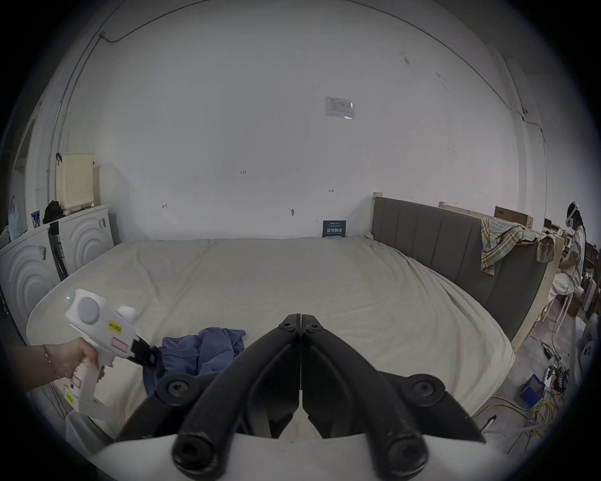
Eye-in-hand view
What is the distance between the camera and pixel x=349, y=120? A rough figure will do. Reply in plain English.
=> Roughly 108 cm from the viewpoint.
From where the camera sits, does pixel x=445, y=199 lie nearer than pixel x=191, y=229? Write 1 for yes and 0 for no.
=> 0
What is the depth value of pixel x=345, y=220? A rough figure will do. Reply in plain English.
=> It's roughly 130 cm from the lens.
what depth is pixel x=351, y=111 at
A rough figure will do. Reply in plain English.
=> About 106 cm.
